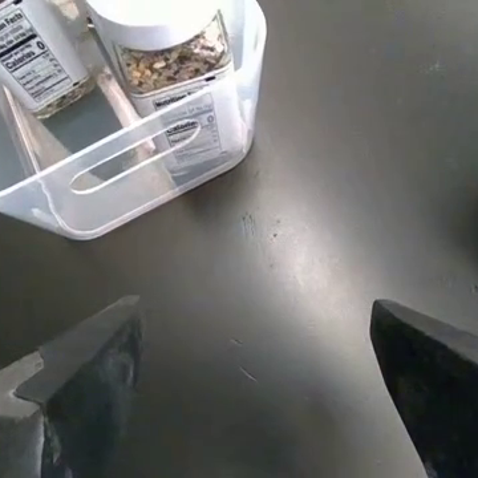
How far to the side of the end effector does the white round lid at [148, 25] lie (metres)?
0.032 m left.

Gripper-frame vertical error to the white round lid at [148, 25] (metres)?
Move the gripper 0.072 m up.

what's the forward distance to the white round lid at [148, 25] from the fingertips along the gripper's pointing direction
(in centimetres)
5.4 cm from the fingertips.

